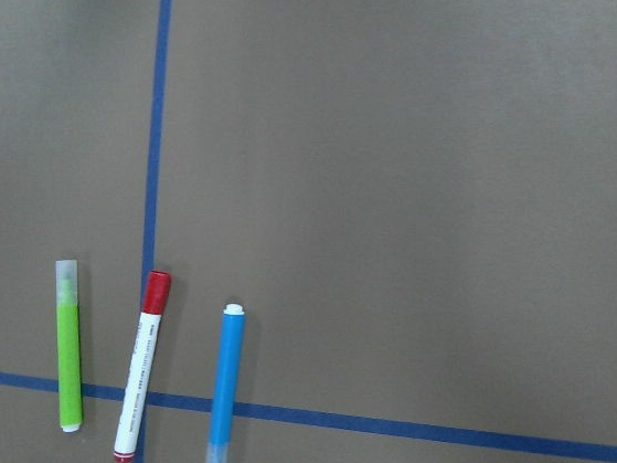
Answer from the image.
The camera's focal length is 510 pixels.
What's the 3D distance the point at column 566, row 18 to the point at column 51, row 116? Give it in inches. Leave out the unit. 15.6
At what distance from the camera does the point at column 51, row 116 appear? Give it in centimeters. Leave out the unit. 42.7
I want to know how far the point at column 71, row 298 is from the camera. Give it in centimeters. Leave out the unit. 40.3
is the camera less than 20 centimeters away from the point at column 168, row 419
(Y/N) N
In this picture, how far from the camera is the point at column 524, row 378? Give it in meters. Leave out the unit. 0.319
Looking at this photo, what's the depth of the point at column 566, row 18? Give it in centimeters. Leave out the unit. 32.7
